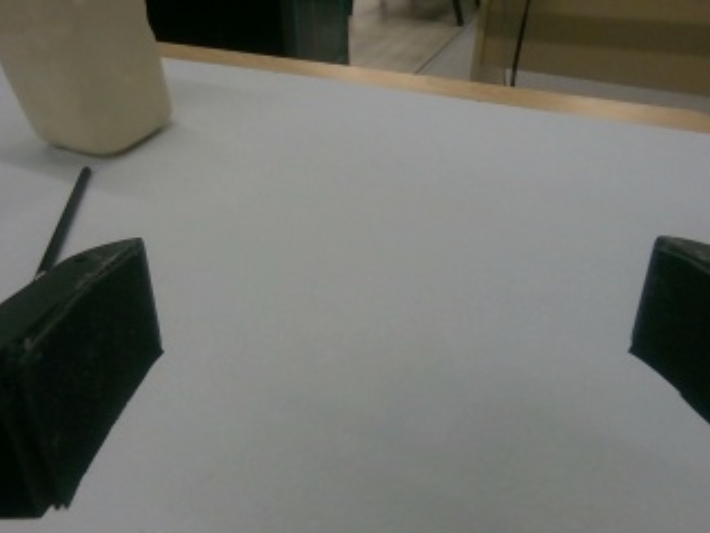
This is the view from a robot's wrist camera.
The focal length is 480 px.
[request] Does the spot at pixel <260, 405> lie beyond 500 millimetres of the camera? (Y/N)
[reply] N
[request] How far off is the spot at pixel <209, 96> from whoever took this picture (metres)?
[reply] 0.43 metres
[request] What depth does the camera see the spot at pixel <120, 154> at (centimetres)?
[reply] 35 centimetres
